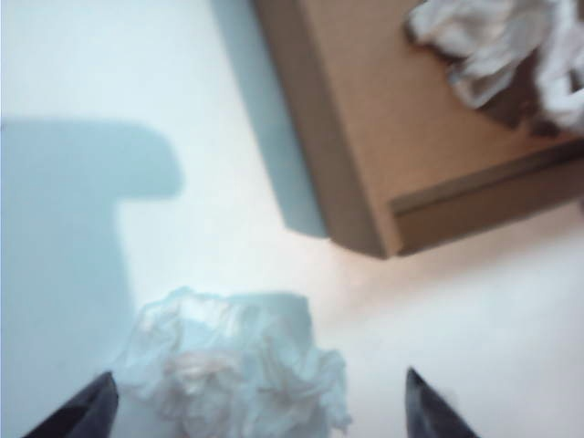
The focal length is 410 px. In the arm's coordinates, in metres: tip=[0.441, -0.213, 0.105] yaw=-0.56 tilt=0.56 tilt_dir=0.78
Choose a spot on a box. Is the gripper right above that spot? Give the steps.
Box: pixel (414, 171)
Spot straight below the gripper: (250, 324)
Gap right in the image ~ 0.064 m
Gap up in the image ~ 0.062 m
Image right, in the arm's axes = (cos(yaw), sin(yaw)) = (cos(-0.56), sin(-0.56)) = (0.847, -0.531)
Image up, in the arm's axes = (-sin(yaw), cos(yaw)) = (0.531, 0.847)
Move = gap right * image right + gap up * image up = 0.064 * (0.847, -0.531) + 0.062 * (0.531, 0.847) = (0.087, 0.019) m
Target = tip + move = (0.441, -0.213) + (0.087, 0.019) = (0.528, -0.194) m
Distance to move = sqrt(0.087**2 + 0.019**2) = 0.089 m
Lined up (within 0.02 m)? 0.089 >= 0.02, so no
